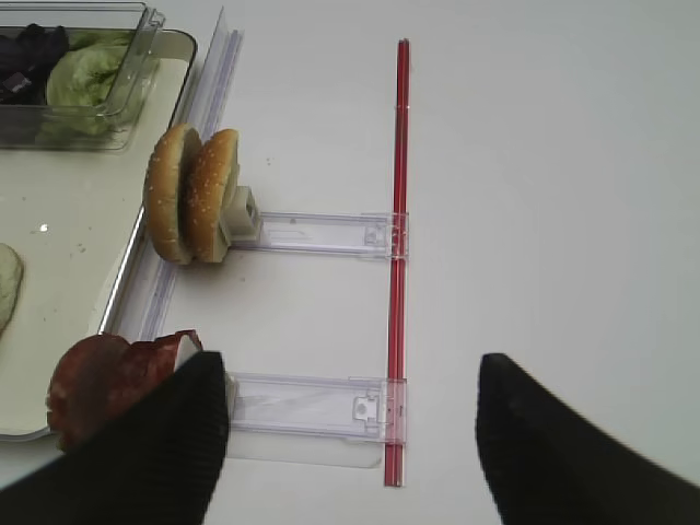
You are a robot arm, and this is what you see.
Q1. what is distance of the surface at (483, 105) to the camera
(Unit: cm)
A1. 47.0 centimetres, roughly.

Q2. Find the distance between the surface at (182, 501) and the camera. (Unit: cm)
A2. I'd estimate 9.4 centimetres.

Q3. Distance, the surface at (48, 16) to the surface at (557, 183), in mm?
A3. Best guess: 470 millimetres.

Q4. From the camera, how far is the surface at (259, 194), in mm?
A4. Its depth is about 420 millimetres.

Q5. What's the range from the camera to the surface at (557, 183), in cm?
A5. It's about 42.2 centimetres away.

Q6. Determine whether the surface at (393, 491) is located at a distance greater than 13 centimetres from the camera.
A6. yep

